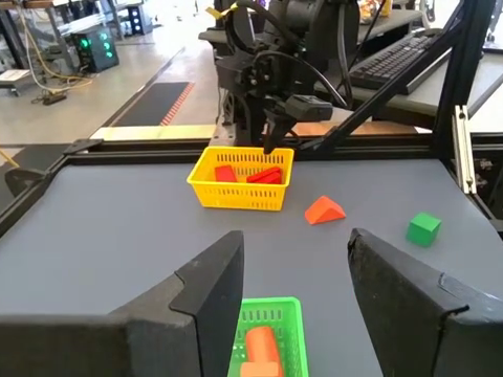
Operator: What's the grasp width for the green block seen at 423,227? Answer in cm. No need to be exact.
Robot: 4
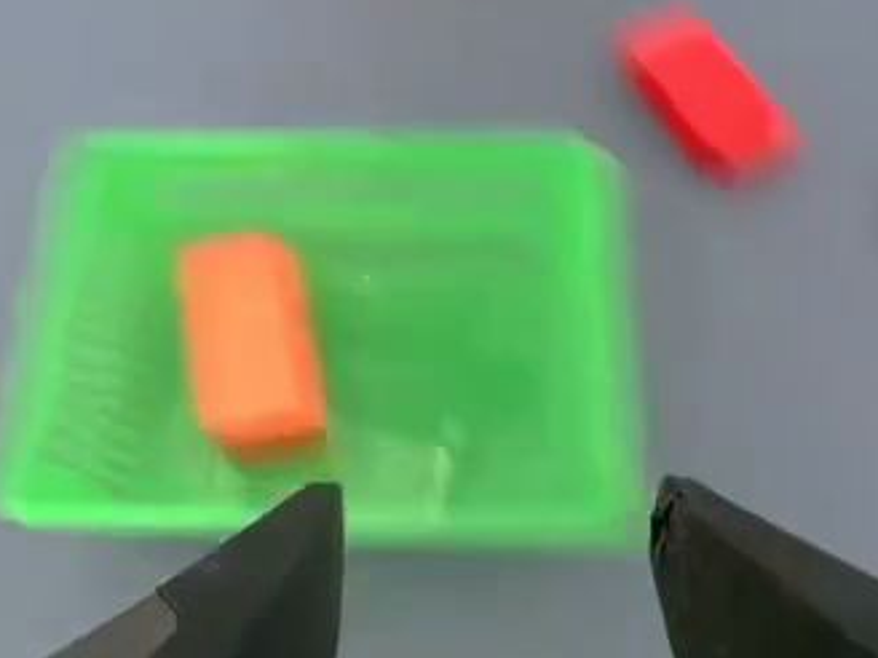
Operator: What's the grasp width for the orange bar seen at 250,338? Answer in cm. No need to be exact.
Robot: 4
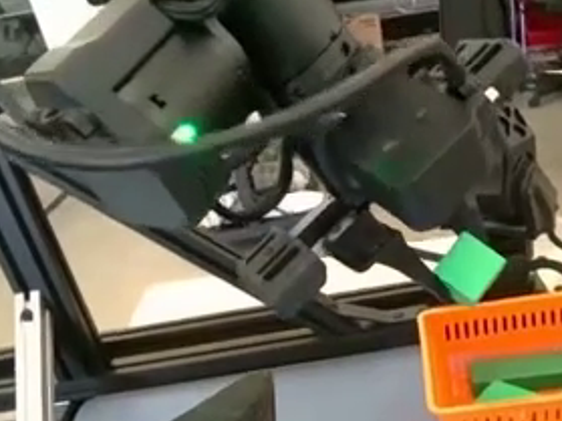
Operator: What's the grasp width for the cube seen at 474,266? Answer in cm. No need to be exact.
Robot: 3
